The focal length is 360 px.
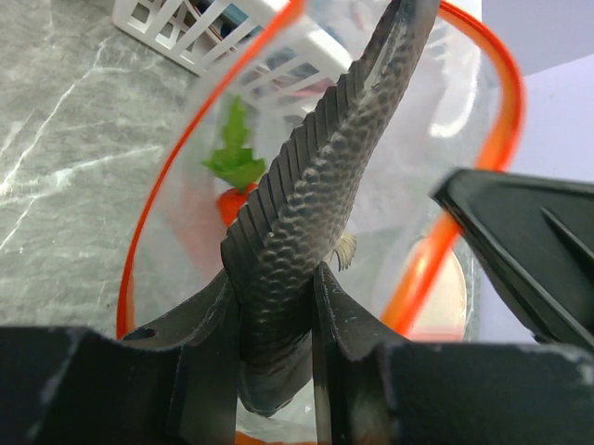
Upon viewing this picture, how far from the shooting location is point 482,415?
29 millimetres

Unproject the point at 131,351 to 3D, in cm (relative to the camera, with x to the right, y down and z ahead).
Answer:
(-1.5, 1.1, 3.2)

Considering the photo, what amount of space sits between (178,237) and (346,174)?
251 mm

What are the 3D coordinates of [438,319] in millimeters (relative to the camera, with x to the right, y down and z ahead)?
(231, 153, 585)

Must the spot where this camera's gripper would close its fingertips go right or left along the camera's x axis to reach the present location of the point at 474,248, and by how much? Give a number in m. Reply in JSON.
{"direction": "right", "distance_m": 0.075}

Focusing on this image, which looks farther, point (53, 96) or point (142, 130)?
point (142, 130)

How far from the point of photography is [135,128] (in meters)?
0.310

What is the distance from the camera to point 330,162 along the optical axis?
0.350ft

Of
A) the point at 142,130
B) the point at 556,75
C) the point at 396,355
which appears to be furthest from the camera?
the point at 556,75

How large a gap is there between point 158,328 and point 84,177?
0.838 feet

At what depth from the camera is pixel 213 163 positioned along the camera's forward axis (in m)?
0.351

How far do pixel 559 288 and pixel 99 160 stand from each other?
0.309 meters

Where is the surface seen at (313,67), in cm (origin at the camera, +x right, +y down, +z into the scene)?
(1.3, -11.9, 27.2)

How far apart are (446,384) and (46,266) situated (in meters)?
0.306

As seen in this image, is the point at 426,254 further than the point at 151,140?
No

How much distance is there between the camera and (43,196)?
26.6 cm

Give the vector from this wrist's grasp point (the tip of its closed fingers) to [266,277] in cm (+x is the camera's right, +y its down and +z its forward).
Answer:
(-0.3, -0.2, -4.1)

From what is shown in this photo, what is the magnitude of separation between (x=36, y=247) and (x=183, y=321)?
0.795 ft

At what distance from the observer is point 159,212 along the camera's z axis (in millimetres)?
319

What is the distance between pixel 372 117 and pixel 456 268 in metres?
0.584

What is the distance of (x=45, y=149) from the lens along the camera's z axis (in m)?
0.268

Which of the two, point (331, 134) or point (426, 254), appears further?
point (426, 254)

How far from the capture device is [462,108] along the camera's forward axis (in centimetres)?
35.2

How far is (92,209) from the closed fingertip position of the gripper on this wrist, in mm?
209

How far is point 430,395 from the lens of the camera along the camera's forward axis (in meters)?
0.030

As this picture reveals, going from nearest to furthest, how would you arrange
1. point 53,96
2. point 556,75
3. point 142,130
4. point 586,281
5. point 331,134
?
1. point 331,134
2. point 586,281
3. point 53,96
4. point 142,130
5. point 556,75

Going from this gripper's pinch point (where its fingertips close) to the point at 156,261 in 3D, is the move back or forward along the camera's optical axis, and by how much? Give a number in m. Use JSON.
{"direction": "forward", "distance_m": 0.166}
